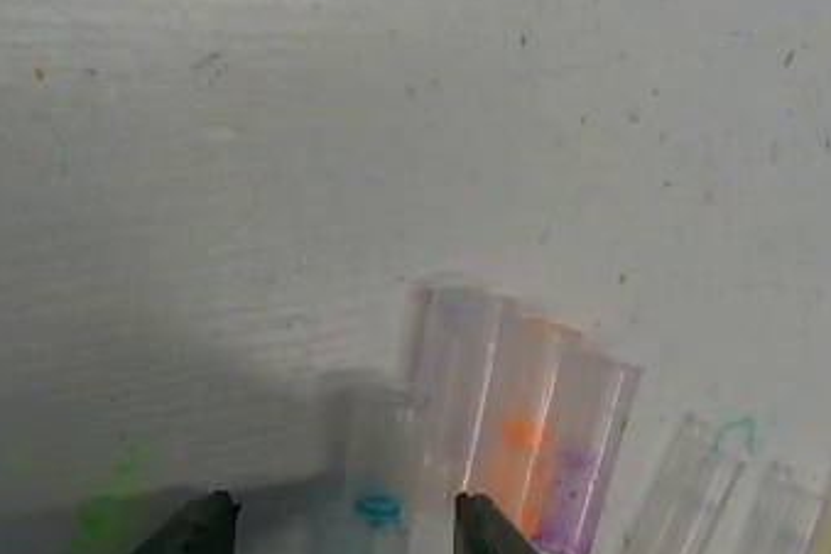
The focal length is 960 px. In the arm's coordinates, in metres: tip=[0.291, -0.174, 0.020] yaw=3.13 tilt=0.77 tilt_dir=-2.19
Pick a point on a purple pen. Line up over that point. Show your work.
Purple pen: pixel (594, 390)
Spot straight below the gripper: (313, 482)
Gap right in the picture ≈ 0.061 m
Gap up in the picture ≈ 0.008 m
Picture right, in the arm's axes = (cos(yaw), sin(yaw)) = (cos(3.13), sin(3.13)) = (-1.000, 0.012)
Picture up, in the arm's axes = (-sin(yaw), cos(yaw)) = (-0.012, -1.000)
Move = gap right * picture right + gap up * picture up = 0.061 * (-1.000, 0.012) + 0.008 * (-0.012, -1.000) = (-0.061, -0.007) m
Target = tip + move = (0.291, -0.174) + (-0.061, -0.007) = (0.230, -0.181) m
Length of the move = sqrt((-0.061)^2 + (-0.007)^2) = 0.061 m
Lined up before the move (within 0.02 m)? 0.061 >= 0.02, so no
